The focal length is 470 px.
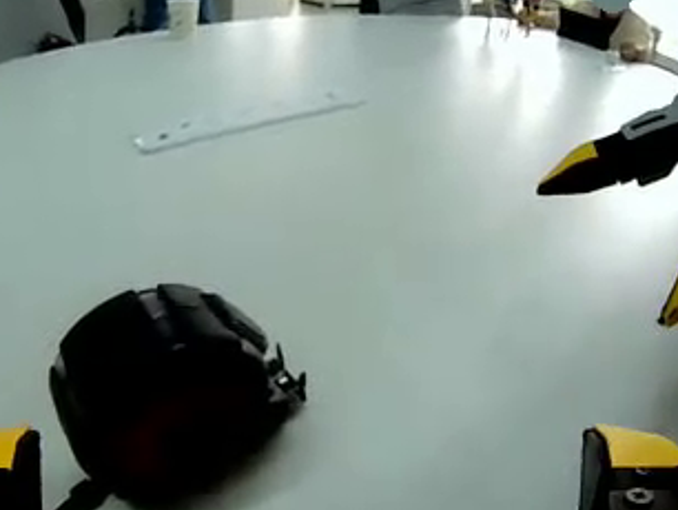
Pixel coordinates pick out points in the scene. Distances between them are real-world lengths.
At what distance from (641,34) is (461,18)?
0.836 metres

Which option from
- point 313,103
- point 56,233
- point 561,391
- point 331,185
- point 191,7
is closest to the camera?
point 561,391

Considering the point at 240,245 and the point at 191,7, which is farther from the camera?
the point at 191,7

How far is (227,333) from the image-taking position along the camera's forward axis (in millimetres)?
158

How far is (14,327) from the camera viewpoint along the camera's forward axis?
0.752 feet

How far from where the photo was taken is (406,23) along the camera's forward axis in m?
1.190

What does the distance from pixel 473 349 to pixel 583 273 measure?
0.134 m

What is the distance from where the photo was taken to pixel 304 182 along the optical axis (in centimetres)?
39.6

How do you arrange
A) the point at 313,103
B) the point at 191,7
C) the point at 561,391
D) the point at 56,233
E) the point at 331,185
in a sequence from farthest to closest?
the point at 191,7 → the point at 313,103 → the point at 331,185 → the point at 56,233 → the point at 561,391

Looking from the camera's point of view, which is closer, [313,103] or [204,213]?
[204,213]

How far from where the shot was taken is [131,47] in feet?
2.531

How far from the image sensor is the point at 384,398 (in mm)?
228

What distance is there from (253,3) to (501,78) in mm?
2737

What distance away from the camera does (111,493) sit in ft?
0.541

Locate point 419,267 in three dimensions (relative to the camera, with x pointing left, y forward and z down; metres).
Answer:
(-0.055, 0.316, 0.009)

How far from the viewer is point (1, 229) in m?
0.299

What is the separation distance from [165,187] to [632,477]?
0.372 m

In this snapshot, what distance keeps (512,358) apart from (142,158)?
0.357 meters

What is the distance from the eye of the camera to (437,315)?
28.0 centimetres

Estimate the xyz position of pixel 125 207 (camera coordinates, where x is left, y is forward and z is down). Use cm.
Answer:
(16.8, 34.0, -3.6)

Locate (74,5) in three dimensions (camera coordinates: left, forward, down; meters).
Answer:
(1.268, 1.750, -1.174)

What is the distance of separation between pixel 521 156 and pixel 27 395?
508 millimetres
